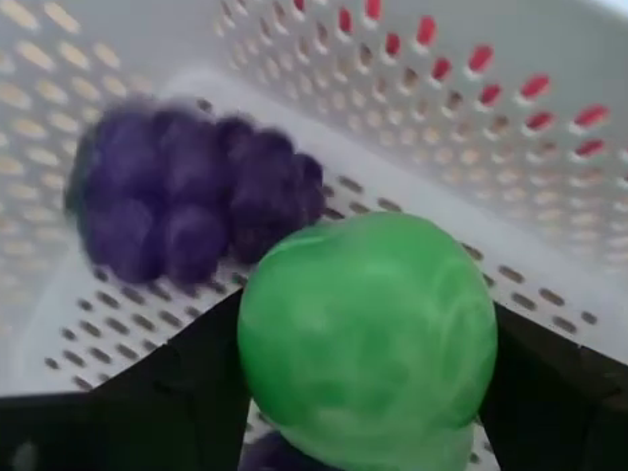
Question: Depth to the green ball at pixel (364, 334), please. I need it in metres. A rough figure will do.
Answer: It's roughly 0.07 m from the lens.

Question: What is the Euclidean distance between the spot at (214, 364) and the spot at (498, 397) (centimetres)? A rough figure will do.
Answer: Close to 6 cm.

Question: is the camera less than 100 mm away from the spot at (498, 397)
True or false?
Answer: true

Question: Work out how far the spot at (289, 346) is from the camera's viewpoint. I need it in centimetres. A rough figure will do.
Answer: Somewhere near 7 cm.

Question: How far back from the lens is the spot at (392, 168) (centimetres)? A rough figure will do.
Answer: About 13 cm.

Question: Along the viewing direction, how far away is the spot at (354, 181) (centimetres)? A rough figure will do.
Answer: Estimated at 13 cm.

